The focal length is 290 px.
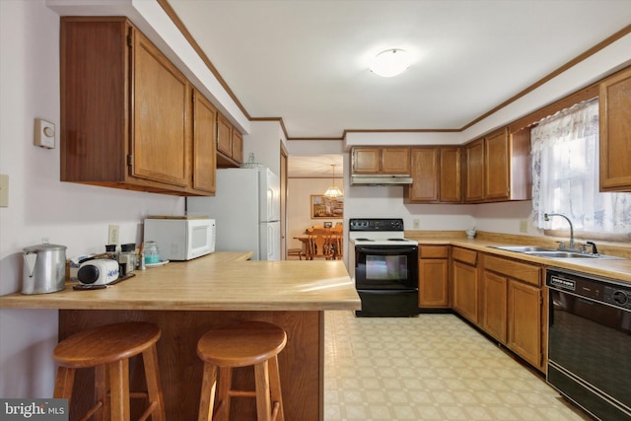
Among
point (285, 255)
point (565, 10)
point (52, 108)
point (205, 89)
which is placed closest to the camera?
point (52, 108)

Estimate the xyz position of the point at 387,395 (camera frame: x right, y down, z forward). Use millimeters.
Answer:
(470, 1202, 1884)

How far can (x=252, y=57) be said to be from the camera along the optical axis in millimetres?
2039

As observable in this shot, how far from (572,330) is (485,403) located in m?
0.69

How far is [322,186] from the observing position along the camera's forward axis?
807 centimetres

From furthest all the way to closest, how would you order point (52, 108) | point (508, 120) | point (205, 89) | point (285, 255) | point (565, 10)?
point (285, 255) → point (508, 120) → point (205, 89) → point (565, 10) → point (52, 108)

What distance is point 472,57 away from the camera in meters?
2.01

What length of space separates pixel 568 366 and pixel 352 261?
2212mm

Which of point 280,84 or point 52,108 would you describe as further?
point 280,84

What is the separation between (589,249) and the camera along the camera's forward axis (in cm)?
222

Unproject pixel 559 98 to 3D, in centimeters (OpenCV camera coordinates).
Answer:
(189, -87, 225)

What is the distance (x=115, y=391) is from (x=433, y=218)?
12.6 feet

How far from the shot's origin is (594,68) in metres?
1.91

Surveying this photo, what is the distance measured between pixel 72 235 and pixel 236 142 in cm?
189

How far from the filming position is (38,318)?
4.04 ft

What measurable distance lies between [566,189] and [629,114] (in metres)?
0.95

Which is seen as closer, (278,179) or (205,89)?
(205,89)

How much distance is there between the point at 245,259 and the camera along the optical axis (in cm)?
215

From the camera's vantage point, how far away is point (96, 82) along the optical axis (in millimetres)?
1340

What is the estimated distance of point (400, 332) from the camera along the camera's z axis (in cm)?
290

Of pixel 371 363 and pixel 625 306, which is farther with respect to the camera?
pixel 371 363

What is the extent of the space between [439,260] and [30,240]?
11.5 feet

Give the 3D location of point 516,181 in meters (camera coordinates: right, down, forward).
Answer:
(1.99, -0.28, 2.88)
